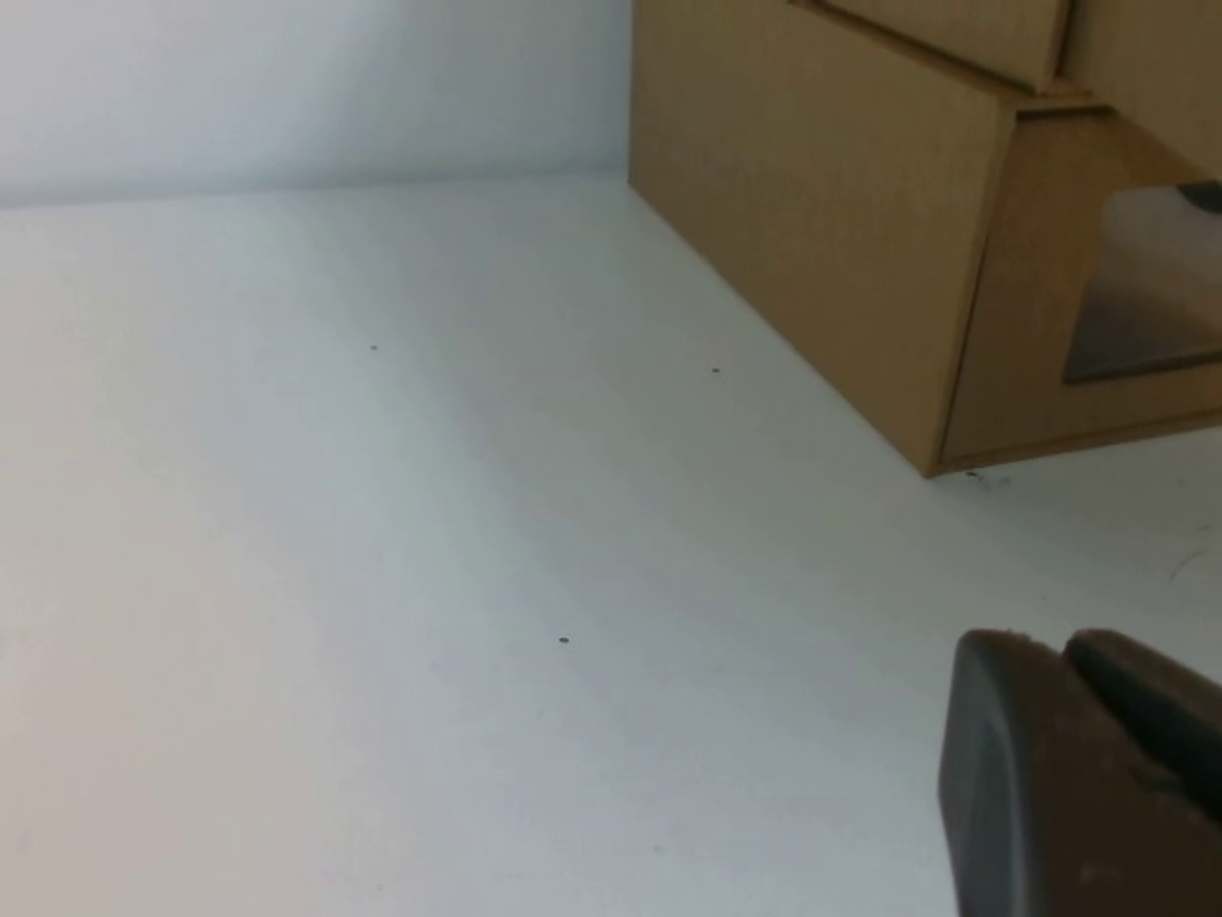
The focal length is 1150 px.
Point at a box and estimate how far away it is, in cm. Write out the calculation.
Location: (905, 209)
Opposite edges: (926, 52), (926, 470)
Apparent size = 470 - 52 = 418 px
Physical size ≈ 13.4 cm
Depth = focal length · physical size / apparent size = 1150 · 13.4 / 418 = 36.9 cm
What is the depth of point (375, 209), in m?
0.587
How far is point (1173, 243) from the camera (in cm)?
47.0
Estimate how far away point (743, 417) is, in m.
0.425
